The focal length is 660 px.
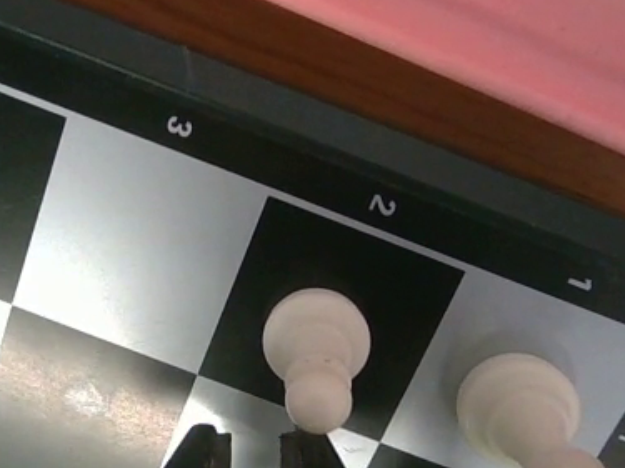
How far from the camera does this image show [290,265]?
0.326ft

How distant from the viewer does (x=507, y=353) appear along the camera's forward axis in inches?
4.04

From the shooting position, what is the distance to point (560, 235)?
9.9cm

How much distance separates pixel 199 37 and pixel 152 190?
28 millimetres

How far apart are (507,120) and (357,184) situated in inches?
1.22

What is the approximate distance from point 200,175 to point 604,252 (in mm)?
60

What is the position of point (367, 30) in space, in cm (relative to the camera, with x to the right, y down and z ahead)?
(0.7, -2.8, 9.2)

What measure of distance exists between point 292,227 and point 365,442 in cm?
3.8

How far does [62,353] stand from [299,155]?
0.050 meters

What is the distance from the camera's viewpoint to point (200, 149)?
94 mm

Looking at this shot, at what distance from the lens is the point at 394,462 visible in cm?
10.8

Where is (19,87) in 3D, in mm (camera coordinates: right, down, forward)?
(-43, -21, 91)

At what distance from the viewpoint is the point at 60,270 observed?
0.099m

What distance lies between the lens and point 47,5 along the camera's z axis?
0.089 metres

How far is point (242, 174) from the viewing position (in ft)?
0.313

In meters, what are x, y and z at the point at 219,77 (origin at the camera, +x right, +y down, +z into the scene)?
(-0.013, -0.022, 0.092)

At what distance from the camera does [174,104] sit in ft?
0.304
